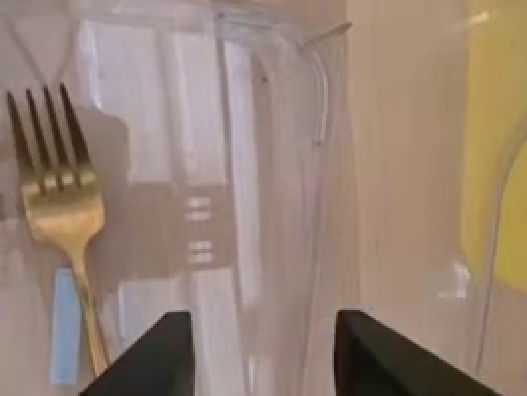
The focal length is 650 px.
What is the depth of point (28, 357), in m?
0.21
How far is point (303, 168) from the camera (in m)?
0.23
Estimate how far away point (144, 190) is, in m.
0.22
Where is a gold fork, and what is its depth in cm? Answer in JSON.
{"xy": [62, 192], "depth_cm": 20.3}
